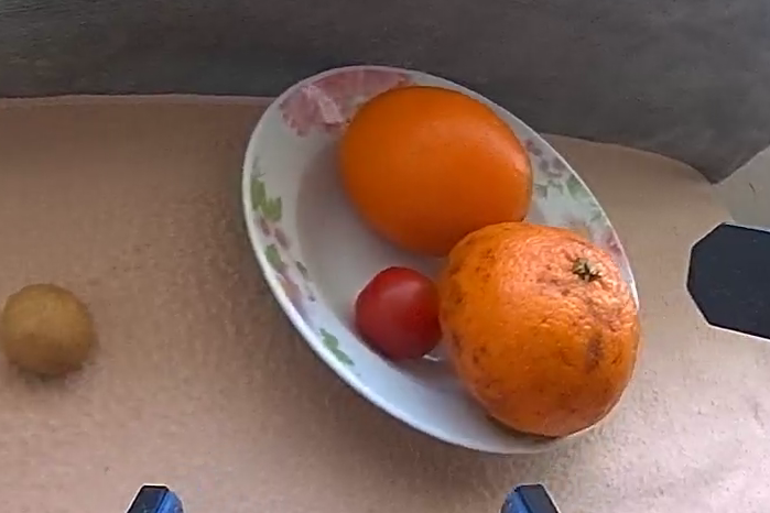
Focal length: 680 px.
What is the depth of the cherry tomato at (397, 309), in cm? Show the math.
Actual size ≈ 3.3 cm
Opposite edges: (397, 266), (397, 362)
Size in pixels = 362 - 266 = 96 px
Distance from the camera = focal length × actual size / size in pixels = 680 × 3.3 / 96 = 23.4 cm
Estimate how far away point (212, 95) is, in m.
0.258
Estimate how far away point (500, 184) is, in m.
0.239
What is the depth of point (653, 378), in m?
0.306
